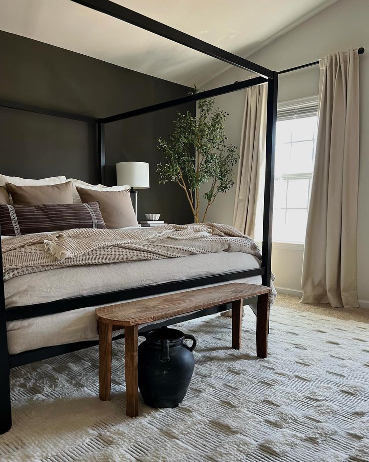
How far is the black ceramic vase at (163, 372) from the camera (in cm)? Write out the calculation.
Edge pixels: (165, 326), (165, 408)
Physical size ≈ 37.5 cm
Apparent size = 408 − 326 = 82 px
Focal length ≈ 400 px
Depth = focal length × physical size / apparent size = 400 × 37.5 / 82 = 182.9 cm
